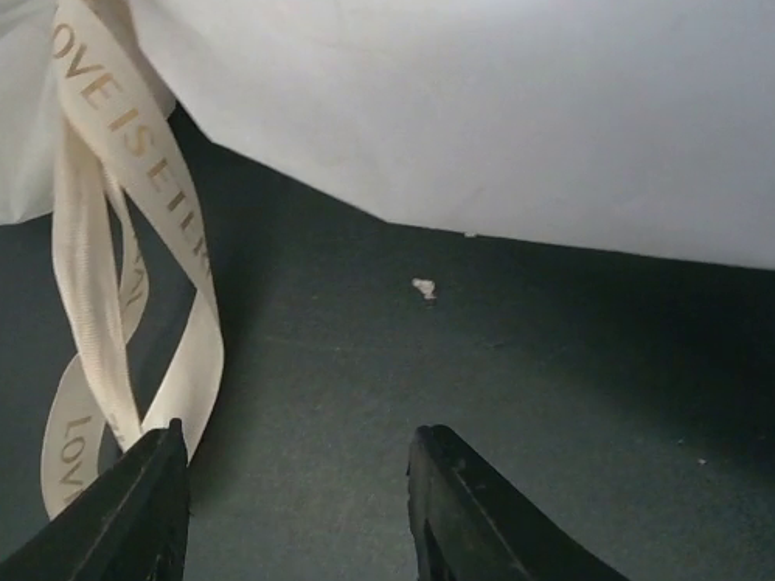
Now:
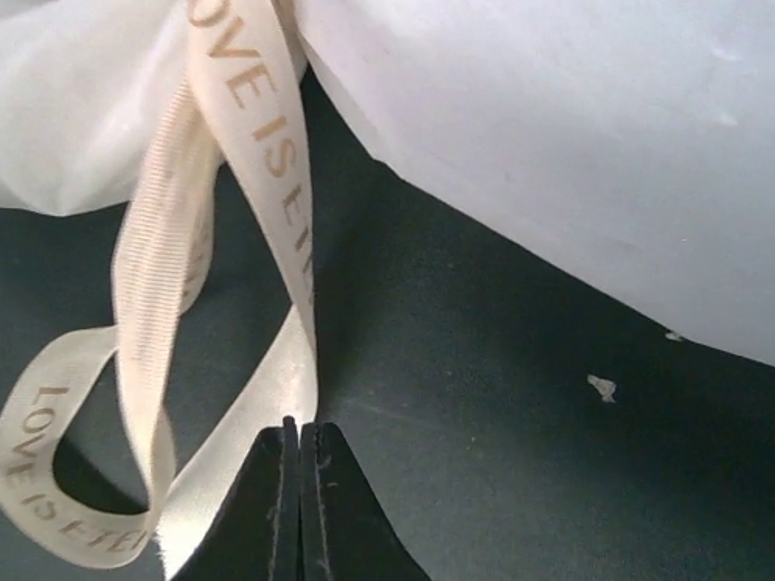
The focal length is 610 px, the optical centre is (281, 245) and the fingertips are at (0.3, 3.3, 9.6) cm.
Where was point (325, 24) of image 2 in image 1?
[149, 35]
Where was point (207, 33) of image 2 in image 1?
[63, 61]
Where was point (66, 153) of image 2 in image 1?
[6, 173]
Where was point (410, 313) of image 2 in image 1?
[291, 260]
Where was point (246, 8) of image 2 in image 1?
[88, 36]
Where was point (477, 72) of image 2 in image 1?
[242, 48]
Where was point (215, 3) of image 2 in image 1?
[65, 38]
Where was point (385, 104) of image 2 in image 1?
[199, 86]
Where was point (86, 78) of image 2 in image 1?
[4, 113]
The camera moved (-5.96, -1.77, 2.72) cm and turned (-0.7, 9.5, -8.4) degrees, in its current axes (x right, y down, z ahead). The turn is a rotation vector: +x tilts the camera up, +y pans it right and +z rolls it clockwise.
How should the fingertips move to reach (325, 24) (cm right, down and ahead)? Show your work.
Same point in image 1: (149, 35)
Lens distortion: small
Corrected for the turn = (149, 35) rotated by (0.7, -9.5, 8.4) degrees = (73, -9)
Parallax in x = 73 - 325 = -252 px
Pixels from centre = 73 - 281 = -208 px
Depth = (focal length × move right - pixels from centre × move ahead) / parallax = (610 × (-5.96) - (-208) × 2.72) / (-252) = (-3635.6 - (-565.76)) / (-252) = -3069.84 / (-252) = 12.2 cm
Right of the camera = (x - centre x) × depth / focal length = (325 - 281) × 12.2 / 610 = 0.9 cm
Down from the camera = (y - centre y) × depth / focal length = (24 - 245) × 12.2 / 610 = -4.4 cm
Offset = (right, down, depth) - fingertips = (0.9, -4.4, 12.2) - (0.3, 3.3, 9.6) = (0.6, -7.7, 2.6) cm
Would closing now pinch that exact spot? no
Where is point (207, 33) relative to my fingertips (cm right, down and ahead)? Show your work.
Same point in image 1: (63, 61)
Lens distortion: small
Corrected for the turn = (63, 61) rotated by (0.7, -9.5, 8.4) degrees = (-27, -1)
Parallax in x = -27 - 207 = -234 px
Pixels from centre = -27 - 281 = -308 px
Depth = (focal length × move right - pixels from centre × move ahead) / parallax = (610 × (-5.96) - (-308) × 2.72) / (-234) = (-3635.6 - (-837.76)) / (-234) = -2797.84 / (-234) = 12.0 cm
Right of the camera = (x - centre x) × depth / focal length = (207 - 281) × 12.0 / 610 = -1.5 cm
Down from the camera = (y - centre y) × depth / focal length = (33 - 245) × 12.0 / 610 = -4.2 cm
Offset = (right, down, depth) - fingertips = (-1.5, -4.2, 12.0) - (0.3, 3.3, 9.6) = (-1.8, -7.5, 2.4) cm
Would closing now pinch that exact spot? no
